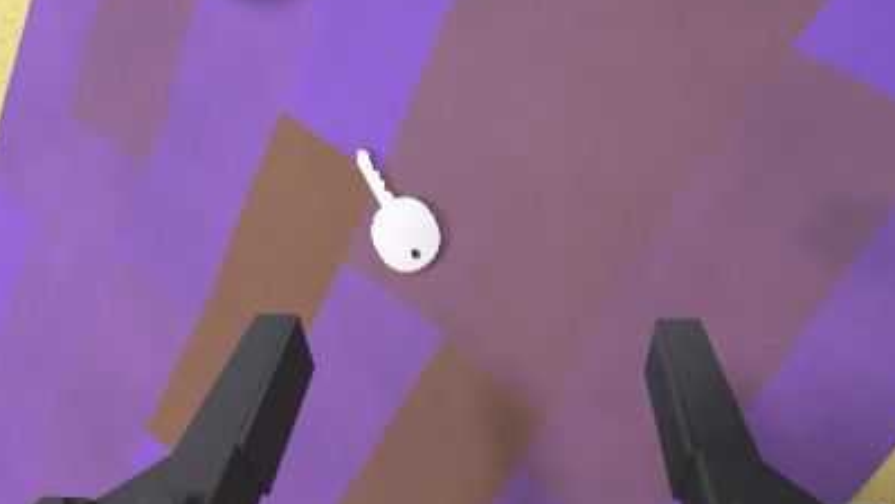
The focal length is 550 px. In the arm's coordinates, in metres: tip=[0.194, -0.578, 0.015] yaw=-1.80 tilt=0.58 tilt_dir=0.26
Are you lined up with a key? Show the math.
Key: at (401, 223)
Going straight down, the gripper lands at: (562, 262)
Gap right in the image: about -0.060 m
Gap up in the image: about 0.011 m
Image right, in the arm's axes = (cos(yaw), sin(yaw)) = (cos(-1.80), sin(-1.80)) = (-0.227, -0.974)
Image up, in the arm's axes = (-sin(yaw), cos(yaw)) = (0.974, -0.227)
Move = gap right * image right + gap up * image up = -0.060 * (-0.227, -0.974) + 0.011 * (0.974, -0.227) = (0.024, 0.056) m
New position = tip + move = (0.194, -0.578) + (0.024, 0.056) = (0.218, -0.522) m
Distance to move = sqrt(0.024^2 + 0.056^2) = 0.061 m
Lined up (within 0.02 m)? 0.061 >= 0.02, so no
